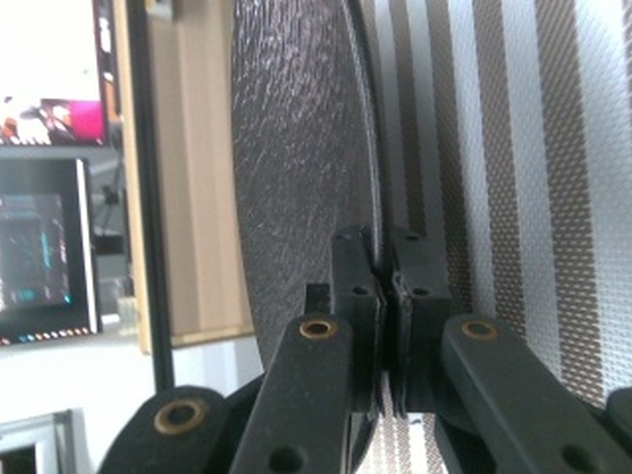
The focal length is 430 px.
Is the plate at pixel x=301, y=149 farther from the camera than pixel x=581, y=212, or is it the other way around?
The plate at pixel x=301, y=149

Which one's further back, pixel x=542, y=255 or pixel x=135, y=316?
Pixel x=135, y=316

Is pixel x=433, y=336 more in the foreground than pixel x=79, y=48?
Yes

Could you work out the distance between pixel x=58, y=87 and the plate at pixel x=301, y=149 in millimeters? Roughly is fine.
1533 millimeters

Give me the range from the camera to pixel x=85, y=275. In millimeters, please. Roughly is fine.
1476 millimeters

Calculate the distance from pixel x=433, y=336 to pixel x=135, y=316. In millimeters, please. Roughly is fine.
1233 millimeters

